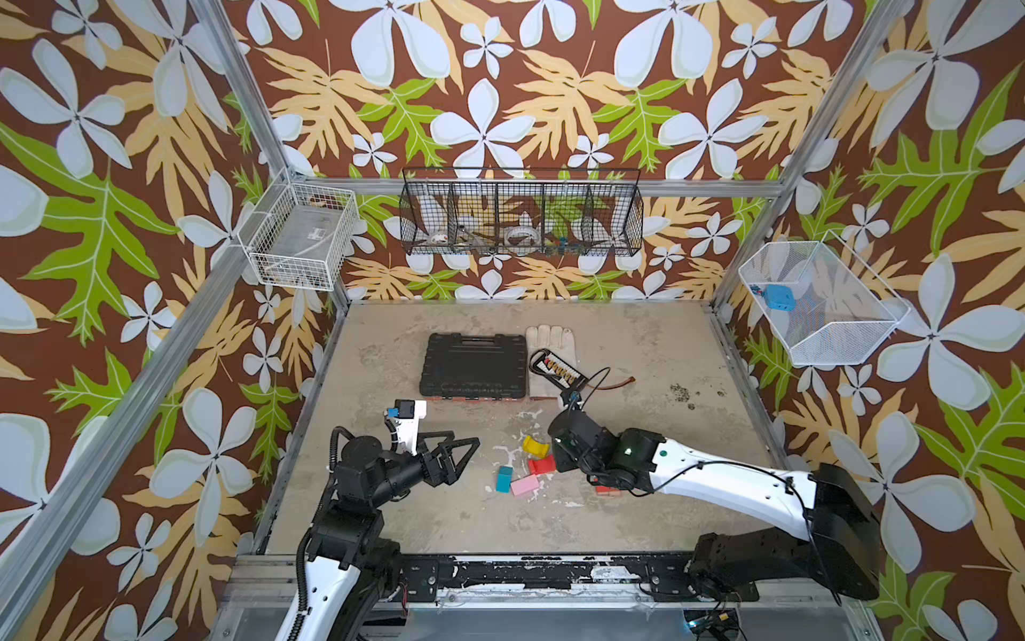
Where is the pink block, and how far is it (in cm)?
(527, 484), 86.7 cm
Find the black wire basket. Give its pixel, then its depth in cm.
(452, 210), 98.0 cm
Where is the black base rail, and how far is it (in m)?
(654, 578), 0.757 m
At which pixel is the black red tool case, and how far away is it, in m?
(454, 367), 1.012 m
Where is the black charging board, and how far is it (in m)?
(573, 381), 1.013 m
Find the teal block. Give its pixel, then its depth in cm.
(503, 484), 86.9 cm
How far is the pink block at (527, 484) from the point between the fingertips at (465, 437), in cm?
23.8
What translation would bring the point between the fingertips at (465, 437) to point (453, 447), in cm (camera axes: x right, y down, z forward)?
-0.9, -0.3, -8.2
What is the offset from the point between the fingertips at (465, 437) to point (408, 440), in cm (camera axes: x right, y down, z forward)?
-8.7, -1.0, -6.8
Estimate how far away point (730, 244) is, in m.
1.102
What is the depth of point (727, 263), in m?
1.162
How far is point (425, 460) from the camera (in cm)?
62.4
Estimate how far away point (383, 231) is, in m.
1.066
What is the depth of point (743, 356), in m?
1.151
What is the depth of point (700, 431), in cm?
96.8
